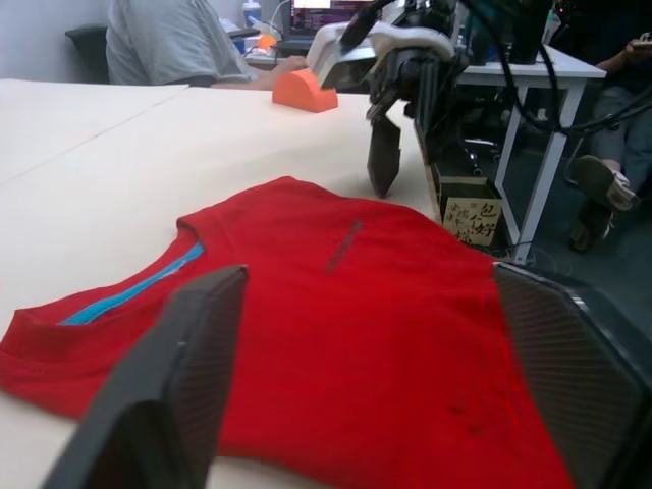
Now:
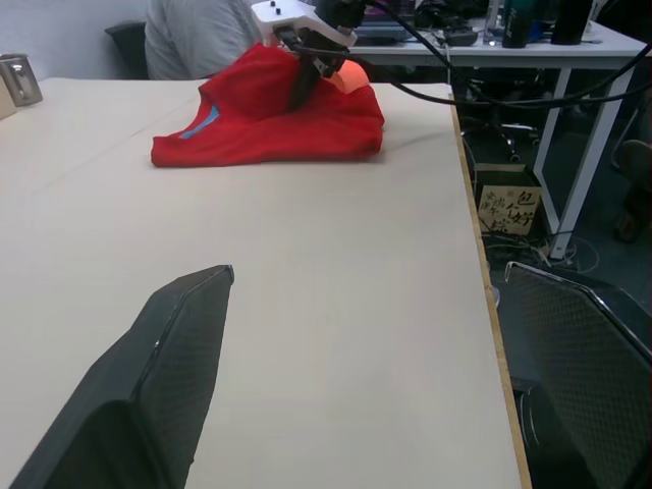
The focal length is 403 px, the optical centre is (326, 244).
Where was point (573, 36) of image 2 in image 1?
[528, 56]
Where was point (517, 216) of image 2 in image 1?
[480, 227]
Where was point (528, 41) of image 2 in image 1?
[487, 59]
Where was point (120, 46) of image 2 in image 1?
[81, 50]
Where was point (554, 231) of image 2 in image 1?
[515, 242]
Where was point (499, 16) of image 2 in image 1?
[460, 36]
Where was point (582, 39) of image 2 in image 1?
[536, 59]
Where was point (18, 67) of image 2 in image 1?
out of view
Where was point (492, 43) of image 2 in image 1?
hidden
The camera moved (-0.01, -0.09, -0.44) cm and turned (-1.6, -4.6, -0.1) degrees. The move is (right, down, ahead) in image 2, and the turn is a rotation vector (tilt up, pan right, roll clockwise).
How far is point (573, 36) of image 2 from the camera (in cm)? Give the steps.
Same point in image 1: (528, 56)
Lens distortion: small
Without the rotation = (528, 56) rotated by (1.6, 4.6, 0.1) degrees = (574, 33)
Disparity in y = 33 - 36 = -3 px, too small to triangulate
Depth ≈ 103.7 cm
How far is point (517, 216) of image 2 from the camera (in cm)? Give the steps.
Same point in image 1: (480, 227)
Lens distortion: small
Without the rotation = (480, 227) rotated by (1.6, 4.6, 0.1) degrees = (519, 215)
Disparity in x = 519 - 517 = 2 px, too small to triangulate
Depth ≈ 145.8 cm
